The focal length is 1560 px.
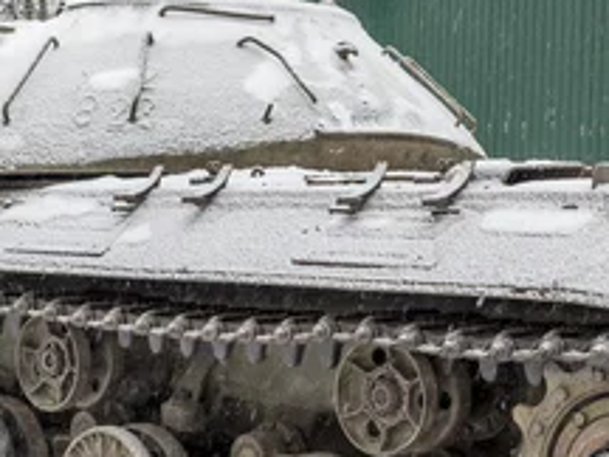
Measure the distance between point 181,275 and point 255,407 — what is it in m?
1.00

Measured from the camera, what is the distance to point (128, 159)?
7014mm

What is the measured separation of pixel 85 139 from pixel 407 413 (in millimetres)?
2386

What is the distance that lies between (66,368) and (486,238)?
2434 millimetres

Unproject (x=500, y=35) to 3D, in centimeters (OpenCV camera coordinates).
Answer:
(158, -156, 1263)

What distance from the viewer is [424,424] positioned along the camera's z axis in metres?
5.35

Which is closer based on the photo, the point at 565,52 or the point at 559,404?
the point at 559,404

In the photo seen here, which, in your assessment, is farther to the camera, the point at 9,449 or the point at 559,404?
the point at 9,449

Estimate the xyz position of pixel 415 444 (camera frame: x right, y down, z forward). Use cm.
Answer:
(39, 75, 540)

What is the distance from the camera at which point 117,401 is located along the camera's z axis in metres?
6.78

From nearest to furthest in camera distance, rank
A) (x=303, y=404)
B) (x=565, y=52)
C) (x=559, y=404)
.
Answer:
(x=559, y=404)
(x=303, y=404)
(x=565, y=52)

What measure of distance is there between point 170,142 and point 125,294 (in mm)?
760

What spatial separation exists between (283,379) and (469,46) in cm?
698

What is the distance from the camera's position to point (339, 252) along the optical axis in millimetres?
5373

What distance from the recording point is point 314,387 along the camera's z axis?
628 cm

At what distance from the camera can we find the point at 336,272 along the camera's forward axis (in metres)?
5.32

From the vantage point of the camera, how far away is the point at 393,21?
44.9 feet

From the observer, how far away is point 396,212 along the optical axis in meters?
5.38

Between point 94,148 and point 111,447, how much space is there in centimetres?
139

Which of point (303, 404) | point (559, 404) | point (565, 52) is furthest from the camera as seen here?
point (565, 52)

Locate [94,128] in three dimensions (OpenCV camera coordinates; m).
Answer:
(-0.95, -0.45, 7.11)

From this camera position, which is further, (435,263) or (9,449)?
(9,449)

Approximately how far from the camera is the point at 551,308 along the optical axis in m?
4.97
